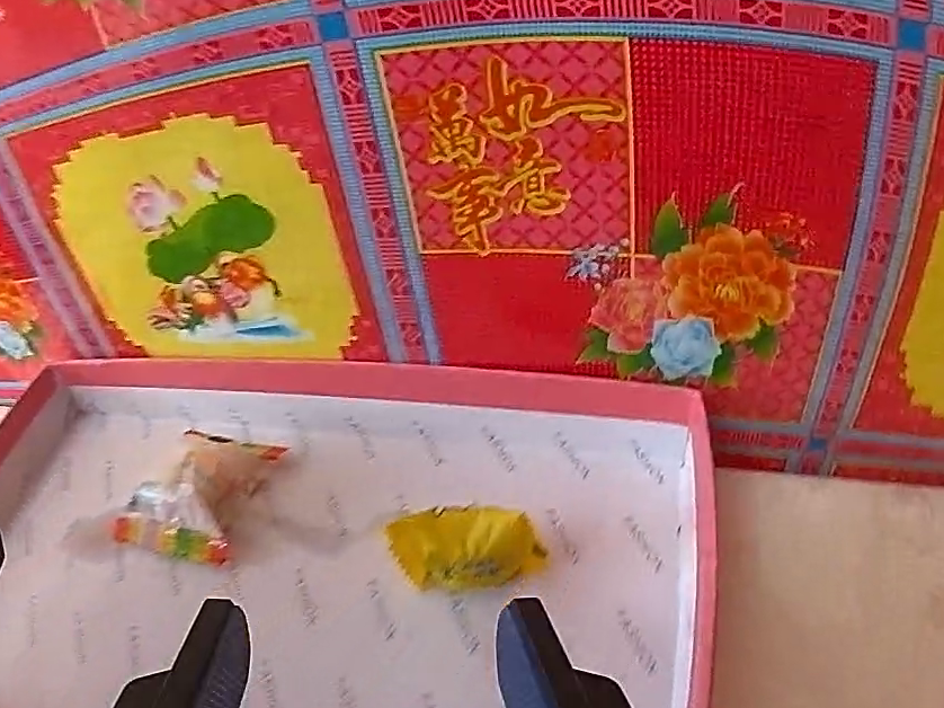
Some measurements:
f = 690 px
If the gripper is at the image centre, which way, right or left, must it move in the image to reach the shallow pink-rimmed box at pixel (x=703, y=539)?
Right.
A puck slides from the shallow pink-rimmed box at pixel (x=703, y=539) horizontally toward the right border of the image. Will it go over the image's central vertical line?
No.
